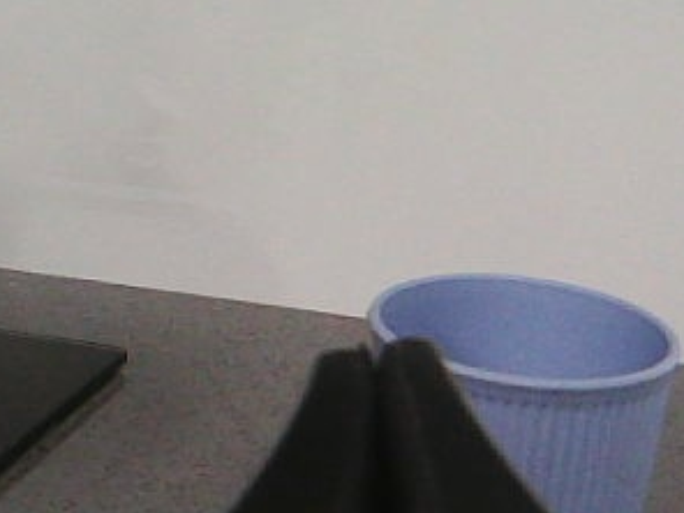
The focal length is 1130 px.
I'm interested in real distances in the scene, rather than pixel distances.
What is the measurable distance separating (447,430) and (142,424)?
1.341 feet

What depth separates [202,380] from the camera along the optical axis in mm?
532

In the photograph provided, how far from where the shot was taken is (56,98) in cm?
63.1

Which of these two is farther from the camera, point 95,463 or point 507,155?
point 507,155

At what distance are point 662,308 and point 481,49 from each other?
0.16 m

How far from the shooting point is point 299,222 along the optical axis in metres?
0.62

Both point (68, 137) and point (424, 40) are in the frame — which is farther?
point (68, 137)

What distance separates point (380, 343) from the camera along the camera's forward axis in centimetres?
29.5

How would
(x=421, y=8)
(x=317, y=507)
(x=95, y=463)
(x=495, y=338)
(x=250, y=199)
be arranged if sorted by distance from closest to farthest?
(x=317, y=507) < (x=495, y=338) < (x=95, y=463) < (x=421, y=8) < (x=250, y=199)

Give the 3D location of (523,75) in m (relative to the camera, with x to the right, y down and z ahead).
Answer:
(0.094, -0.093, 0.574)

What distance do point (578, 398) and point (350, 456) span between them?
0.612ft

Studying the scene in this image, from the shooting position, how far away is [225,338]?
58.0 cm

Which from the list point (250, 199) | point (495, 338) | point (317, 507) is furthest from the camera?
point (250, 199)

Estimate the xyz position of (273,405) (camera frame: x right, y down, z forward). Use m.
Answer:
(-0.030, 0.065, 0.511)

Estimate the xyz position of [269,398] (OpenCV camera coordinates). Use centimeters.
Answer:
(-3.2, 6.3, 51.8)

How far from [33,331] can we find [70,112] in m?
0.13

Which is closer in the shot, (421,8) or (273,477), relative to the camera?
(273,477)

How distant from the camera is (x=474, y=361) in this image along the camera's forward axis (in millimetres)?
343

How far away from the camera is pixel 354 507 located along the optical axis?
0.278 ft

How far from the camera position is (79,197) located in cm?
64.3

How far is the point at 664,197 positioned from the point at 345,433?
50.8 centimetres

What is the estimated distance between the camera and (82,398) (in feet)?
1.64

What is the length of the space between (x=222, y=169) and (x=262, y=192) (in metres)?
0.03
